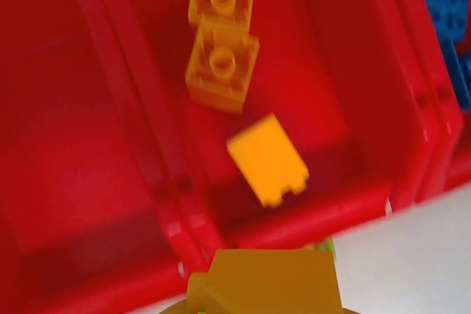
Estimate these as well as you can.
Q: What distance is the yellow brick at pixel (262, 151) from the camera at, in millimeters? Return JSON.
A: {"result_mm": 191}
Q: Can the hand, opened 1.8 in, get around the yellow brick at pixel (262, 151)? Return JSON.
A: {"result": true}
